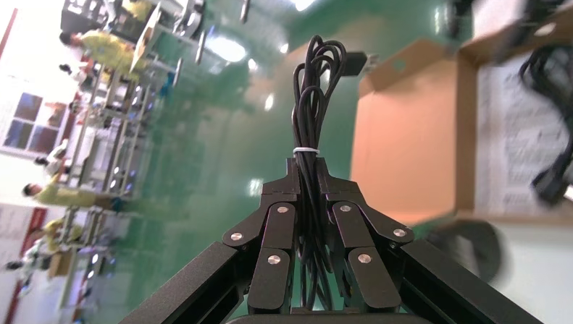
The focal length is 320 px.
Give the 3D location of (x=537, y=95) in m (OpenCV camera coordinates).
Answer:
(0.320, -0.084, 0.399)

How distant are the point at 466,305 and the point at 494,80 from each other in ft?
1.547

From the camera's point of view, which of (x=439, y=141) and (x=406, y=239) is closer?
(x=406, y=239)

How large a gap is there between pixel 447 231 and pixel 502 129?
0.159 m

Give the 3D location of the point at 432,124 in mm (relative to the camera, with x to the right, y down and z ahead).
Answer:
(216, -55, 467)

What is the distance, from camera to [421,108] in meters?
0.490

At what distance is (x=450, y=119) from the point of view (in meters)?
0.438

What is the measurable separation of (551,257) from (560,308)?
52 mm

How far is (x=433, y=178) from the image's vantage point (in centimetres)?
44.9

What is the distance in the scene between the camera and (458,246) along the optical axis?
0.430 m

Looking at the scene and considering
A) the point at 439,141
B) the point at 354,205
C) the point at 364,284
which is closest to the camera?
the point at 364,284

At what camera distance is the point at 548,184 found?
356mm

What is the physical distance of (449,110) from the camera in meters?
0.443

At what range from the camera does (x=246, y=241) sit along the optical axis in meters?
0.105

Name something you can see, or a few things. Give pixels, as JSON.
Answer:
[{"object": "tied mouse cord", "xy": [314, 93]}]

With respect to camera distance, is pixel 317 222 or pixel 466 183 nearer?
pixel 317 222

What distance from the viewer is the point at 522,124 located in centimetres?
40.7

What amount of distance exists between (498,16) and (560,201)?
0.941 feet
